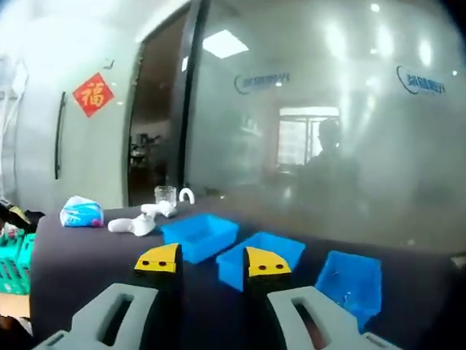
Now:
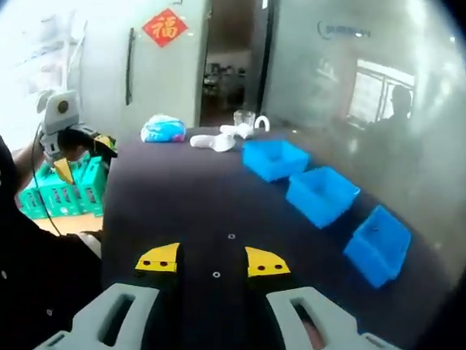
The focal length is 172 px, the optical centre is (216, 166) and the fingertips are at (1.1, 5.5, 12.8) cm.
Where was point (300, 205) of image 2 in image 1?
[238, 283]
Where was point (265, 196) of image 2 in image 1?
[198, 279]
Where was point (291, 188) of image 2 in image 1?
[222, 269]
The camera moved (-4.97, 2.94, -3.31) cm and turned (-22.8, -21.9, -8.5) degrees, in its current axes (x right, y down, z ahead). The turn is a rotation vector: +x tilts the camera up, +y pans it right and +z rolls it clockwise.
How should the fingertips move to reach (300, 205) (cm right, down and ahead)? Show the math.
Same point in image 1: (238, 283)
Lens distortion: too large to triangulate
Depth ~ 30.2 cm
Right of the camera ~ 16.4 cm
Down from the camera ~ 7.5 cm
From the fingertips = (right, down, depth) - fingertips = (16.4, 7.5, 30.2) - (1.1, 5.5, 12.8) = (15.3, 2.0, 17.4) cm
Is that point where the fingertips would close? no
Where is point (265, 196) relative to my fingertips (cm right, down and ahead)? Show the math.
Same point in image 1: (198, 279)
Lens distortion: too large to triangulate
Depth ~ 34.2 cm
Right of the camera ~ 10.2 cm
Down from the camera ~ 6.1 cm
From the fingertips = (right, down, depth) - fingertips = (10.2, 6.1, 34.2) - (1.1, 5.5, 12.8) = (9.1, 0.6, 21.4) cm
Is that point where the fingertips would close? no
